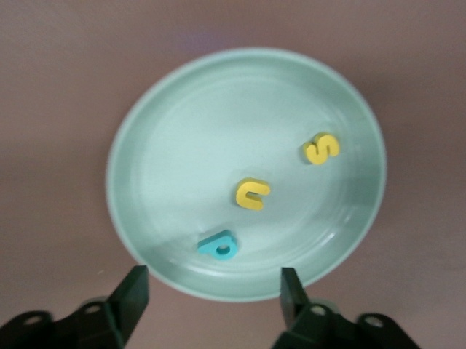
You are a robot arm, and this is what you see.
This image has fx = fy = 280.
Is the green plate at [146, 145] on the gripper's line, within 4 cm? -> no
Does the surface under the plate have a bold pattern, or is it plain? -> Plain brown
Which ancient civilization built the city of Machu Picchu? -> The Inca civilization built Machu Picchu.
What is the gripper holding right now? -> Nothing
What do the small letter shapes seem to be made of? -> Plastic or foam
